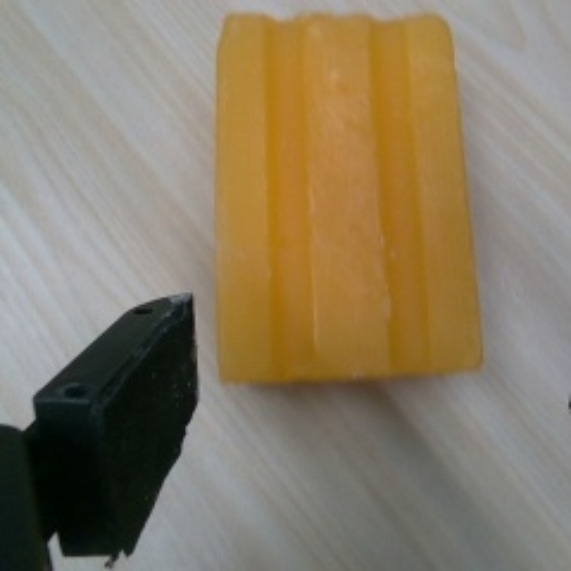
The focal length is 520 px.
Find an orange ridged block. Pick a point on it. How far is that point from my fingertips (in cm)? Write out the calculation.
Where the fingertips would meet: pixel (375, 315), depth ~ 11.2 cm
Orange ridged block: pixel (343, 198), depth ~ 13.8 cm
Forward = object depth - fingertip depth = 13.8 - 11.2 = 2.6 cm
Right of the fingertips ~ -0.6 cm
Down from the fingertips ~ -3.0 cm
Straight-line distance = sqrt(forward**2 + right**2 + down**2) = sqrt(2.6**2 + (-0.6)**2 + (-3.0)**2) = 4.0 cm
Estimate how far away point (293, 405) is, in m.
0.161
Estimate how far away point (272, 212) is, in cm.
13.7
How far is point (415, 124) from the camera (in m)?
0.143
